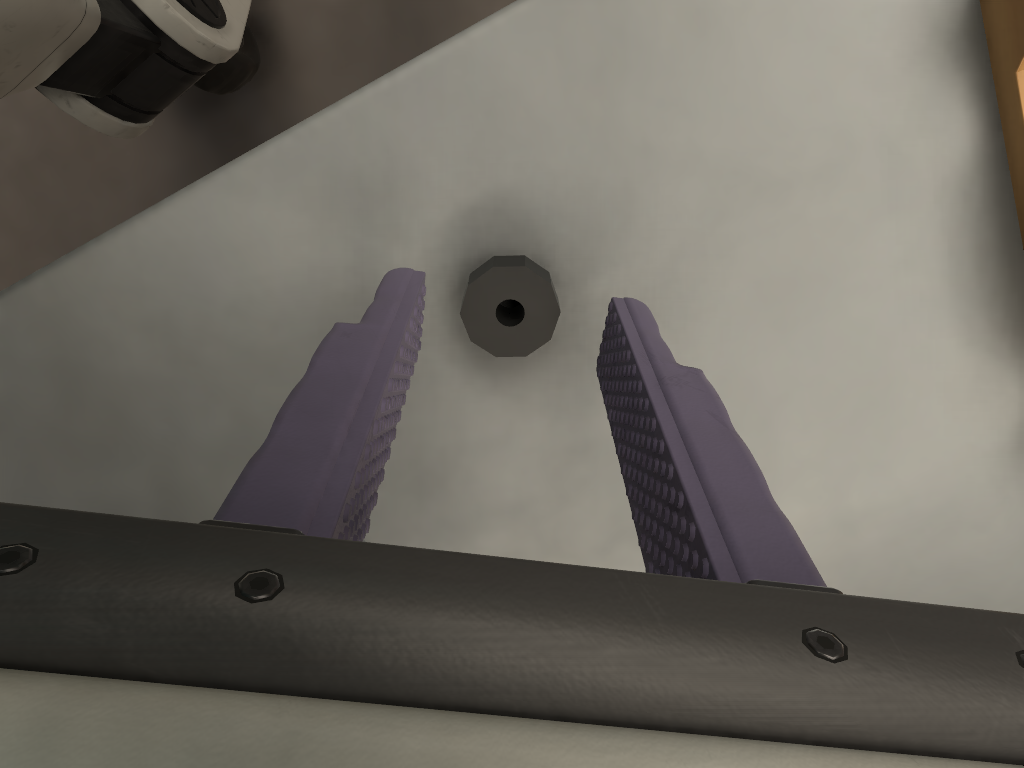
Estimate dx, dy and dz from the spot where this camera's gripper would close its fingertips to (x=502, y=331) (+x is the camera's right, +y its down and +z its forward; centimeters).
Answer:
(-0.3, 0.2, 0.6)

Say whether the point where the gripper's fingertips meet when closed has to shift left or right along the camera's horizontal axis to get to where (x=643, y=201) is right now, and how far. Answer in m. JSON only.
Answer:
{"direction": "right", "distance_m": 0.039}

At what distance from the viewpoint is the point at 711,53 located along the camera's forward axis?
19.4 cm

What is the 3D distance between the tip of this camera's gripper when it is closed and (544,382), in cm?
3.8

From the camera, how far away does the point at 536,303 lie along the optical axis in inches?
8.25

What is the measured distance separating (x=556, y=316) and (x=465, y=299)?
2.8 cm

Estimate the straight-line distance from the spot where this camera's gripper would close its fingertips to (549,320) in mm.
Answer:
12

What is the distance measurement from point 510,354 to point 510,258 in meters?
0.029

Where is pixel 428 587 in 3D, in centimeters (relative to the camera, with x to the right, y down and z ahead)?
(-0.9, 2.1, 7.4)

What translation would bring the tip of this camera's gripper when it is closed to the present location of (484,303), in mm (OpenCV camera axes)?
(-9, -6, 2)

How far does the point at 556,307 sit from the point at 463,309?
2.8 centimetres

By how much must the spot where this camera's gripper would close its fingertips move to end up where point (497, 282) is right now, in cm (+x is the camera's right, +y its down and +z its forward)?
(-0.5, -1.1, -0.1)

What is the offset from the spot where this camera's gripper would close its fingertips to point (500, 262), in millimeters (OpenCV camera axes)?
(-4, -18, 1)

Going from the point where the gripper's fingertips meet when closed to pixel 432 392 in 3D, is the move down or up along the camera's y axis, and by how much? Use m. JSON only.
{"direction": "down", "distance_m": 0.021}

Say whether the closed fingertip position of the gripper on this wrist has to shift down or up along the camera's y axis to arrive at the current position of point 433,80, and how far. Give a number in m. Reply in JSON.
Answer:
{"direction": "up", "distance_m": 0.066}

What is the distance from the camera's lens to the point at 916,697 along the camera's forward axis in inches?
2.74

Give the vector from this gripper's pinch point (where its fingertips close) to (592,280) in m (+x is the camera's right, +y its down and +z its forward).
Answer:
(0.025, -0.014, 0.016)

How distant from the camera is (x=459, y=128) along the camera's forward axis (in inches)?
7.98

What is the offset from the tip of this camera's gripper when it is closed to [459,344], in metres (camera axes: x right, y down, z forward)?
(-0.018, 0.005, 0.025)

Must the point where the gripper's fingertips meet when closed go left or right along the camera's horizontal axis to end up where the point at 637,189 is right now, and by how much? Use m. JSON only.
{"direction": "right", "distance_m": 0.037}
